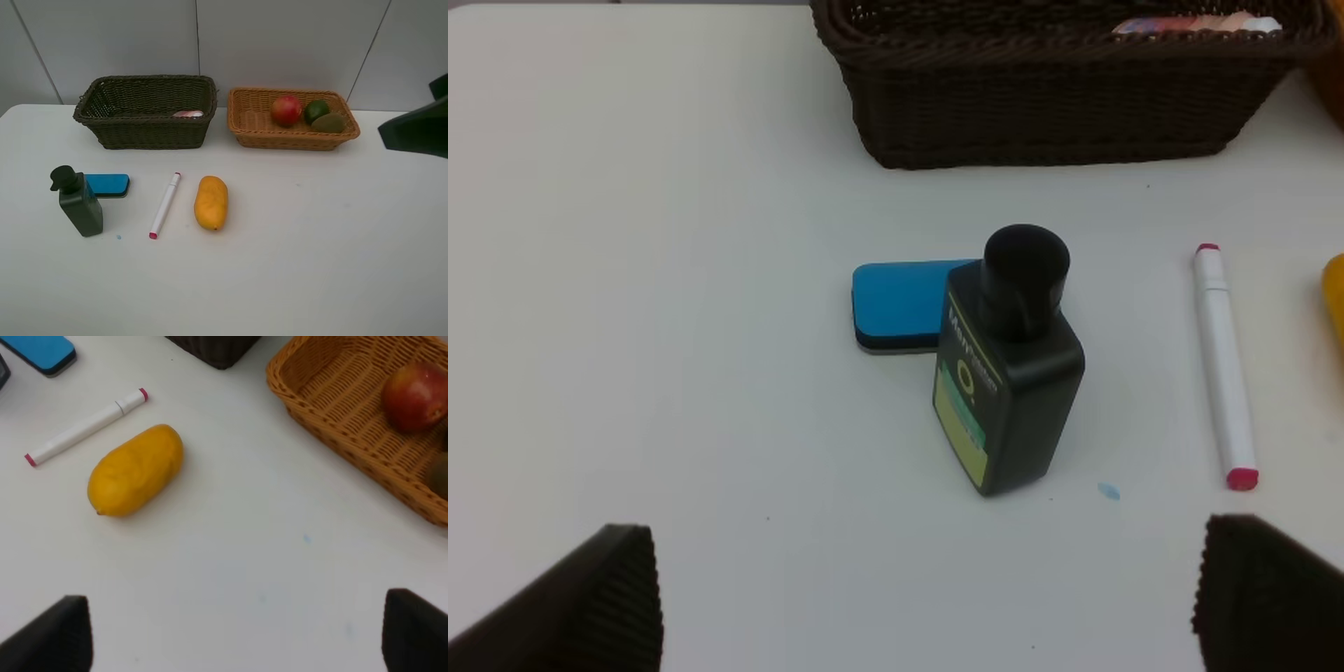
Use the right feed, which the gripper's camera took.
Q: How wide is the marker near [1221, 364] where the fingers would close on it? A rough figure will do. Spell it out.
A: Seventeen millimetres.
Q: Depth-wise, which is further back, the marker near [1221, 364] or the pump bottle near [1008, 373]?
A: The marker.
